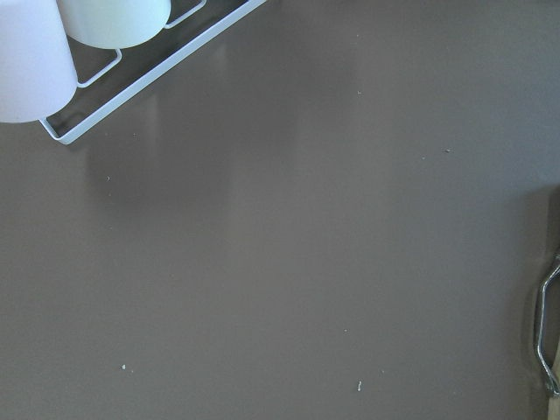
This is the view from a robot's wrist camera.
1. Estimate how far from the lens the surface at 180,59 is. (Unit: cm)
approx. 35.1 centimeters
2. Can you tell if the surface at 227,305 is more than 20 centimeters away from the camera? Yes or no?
yes
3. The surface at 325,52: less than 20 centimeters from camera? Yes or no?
no
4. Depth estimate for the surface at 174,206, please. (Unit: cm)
approx. 33.7 centimeters
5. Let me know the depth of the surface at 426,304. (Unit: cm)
approx. 33.1 centimeters
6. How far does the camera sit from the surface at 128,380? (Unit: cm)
approx. 32.0 centimeters
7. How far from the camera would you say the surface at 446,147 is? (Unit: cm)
approx. 34.6 centimeters
